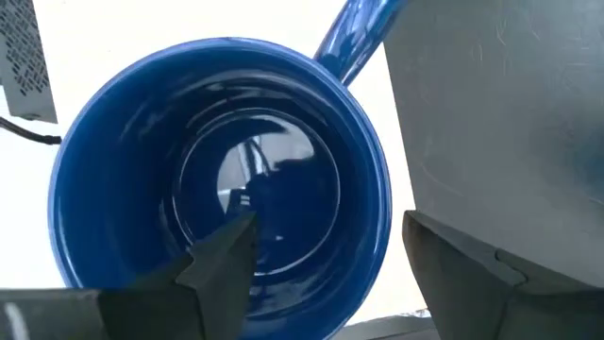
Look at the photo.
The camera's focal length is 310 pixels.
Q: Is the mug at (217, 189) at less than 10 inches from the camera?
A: yes
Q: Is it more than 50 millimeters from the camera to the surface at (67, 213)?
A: yes
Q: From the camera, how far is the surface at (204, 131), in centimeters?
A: It's about 14.8 centimeters away.
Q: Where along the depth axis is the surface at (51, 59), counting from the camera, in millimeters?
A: Depth: 176 millimeters.
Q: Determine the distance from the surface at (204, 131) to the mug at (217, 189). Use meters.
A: Straight line: 0.029 meters.
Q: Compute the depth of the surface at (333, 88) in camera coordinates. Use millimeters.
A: About 89 millimeters from the camera.
